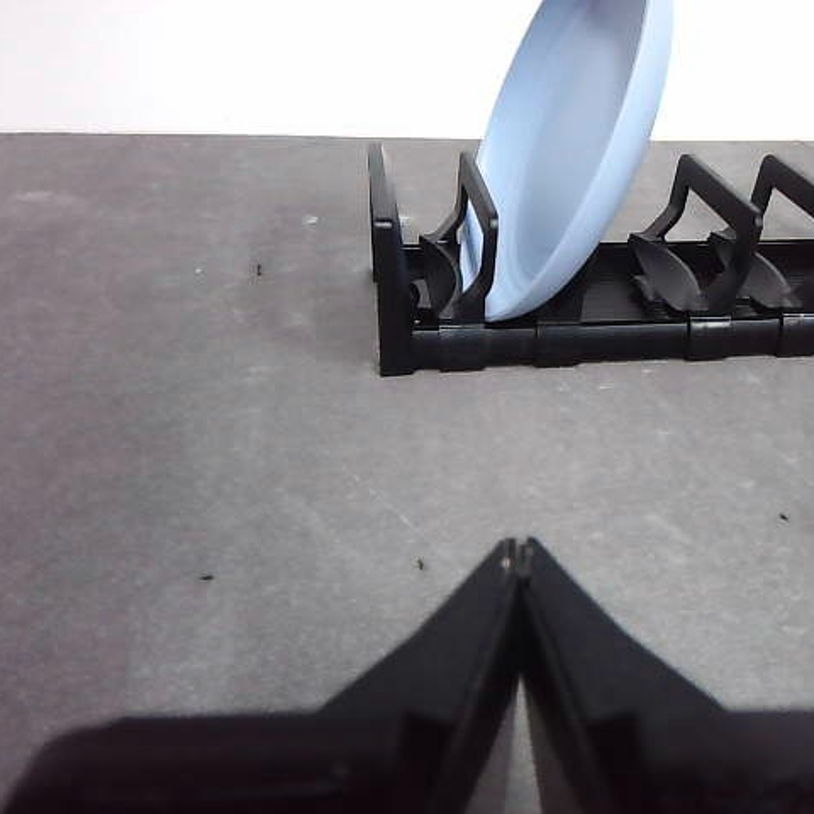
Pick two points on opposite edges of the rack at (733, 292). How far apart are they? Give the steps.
Actual size ~ 11.3 cm
Opposite edges: (704, 165), (713, 358)
Size in the image = sqrt((713 - 704)**2 + (358 - 165)**2) = 193 px
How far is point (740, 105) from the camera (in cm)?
76.5
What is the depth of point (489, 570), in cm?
11.5
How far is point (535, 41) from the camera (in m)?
0.443
